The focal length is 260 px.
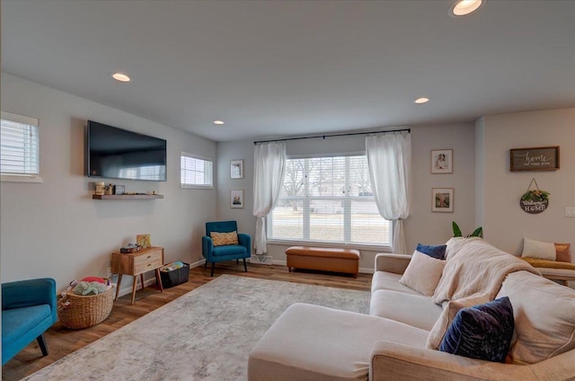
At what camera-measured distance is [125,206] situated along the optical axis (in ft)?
11.9

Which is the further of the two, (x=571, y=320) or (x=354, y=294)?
(x=354, y=294)

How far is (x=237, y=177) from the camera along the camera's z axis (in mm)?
5418

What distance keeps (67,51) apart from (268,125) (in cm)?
259

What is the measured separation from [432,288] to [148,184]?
390 centimetres

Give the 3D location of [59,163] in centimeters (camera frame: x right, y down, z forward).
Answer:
(-248, -29, 287)

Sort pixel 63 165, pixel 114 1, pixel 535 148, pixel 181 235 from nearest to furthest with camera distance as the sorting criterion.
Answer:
pixel 114 1 → pixel 63 165 → pixel 535 148 → pixel 181 235

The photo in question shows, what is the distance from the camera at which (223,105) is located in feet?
10.9

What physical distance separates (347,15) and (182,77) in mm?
1648

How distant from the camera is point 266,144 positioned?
16.6 ft

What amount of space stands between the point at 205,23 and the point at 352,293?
3.43m

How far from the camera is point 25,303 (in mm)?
2221

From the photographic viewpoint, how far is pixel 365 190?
4648 millimetres

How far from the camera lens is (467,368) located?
118 cm

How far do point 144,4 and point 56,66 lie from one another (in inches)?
55.2

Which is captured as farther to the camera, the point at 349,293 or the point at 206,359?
the point at 349,293

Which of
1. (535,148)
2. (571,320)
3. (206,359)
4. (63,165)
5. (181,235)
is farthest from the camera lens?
(181,235)

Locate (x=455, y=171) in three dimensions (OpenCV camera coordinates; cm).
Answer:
(263, -30, 414)

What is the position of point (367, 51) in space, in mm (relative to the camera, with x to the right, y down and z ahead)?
(639, -1103, 2098)

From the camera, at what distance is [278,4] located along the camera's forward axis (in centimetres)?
160

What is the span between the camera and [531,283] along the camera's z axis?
1.41 m

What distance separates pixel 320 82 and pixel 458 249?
6.89 feet
